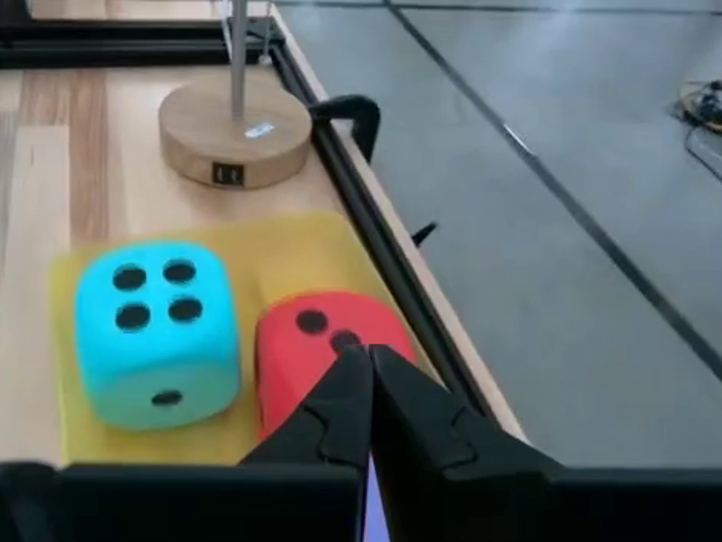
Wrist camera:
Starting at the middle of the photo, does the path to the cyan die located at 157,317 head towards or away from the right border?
away from
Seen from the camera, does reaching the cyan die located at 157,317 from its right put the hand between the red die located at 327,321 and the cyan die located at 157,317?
yes
